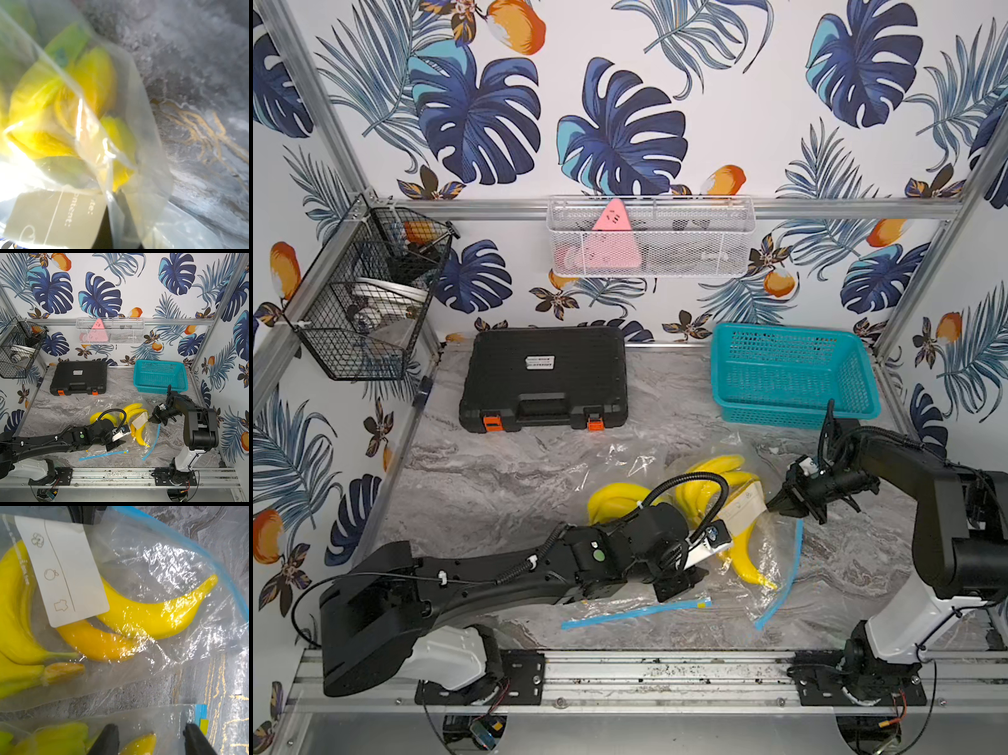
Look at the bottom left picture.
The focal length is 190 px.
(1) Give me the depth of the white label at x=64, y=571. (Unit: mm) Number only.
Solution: 149
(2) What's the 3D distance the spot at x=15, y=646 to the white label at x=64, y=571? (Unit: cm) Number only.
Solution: 7.0
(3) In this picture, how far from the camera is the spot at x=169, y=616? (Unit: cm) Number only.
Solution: 16.8
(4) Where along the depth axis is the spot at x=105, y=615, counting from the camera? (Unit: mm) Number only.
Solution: 159
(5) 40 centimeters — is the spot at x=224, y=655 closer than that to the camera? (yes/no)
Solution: yes
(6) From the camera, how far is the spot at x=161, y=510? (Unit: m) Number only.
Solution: 0.284
